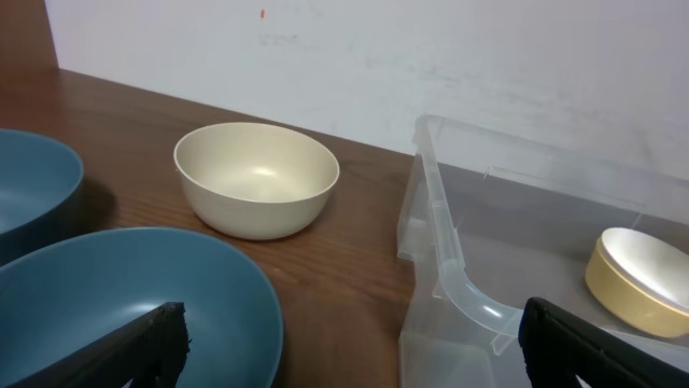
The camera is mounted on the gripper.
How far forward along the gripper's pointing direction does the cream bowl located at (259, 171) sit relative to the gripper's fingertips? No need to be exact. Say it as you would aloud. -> thirty-four centimetres
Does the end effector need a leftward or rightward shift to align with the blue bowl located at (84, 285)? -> left
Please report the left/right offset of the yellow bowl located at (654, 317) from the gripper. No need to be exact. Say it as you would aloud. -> thirty centimetres right
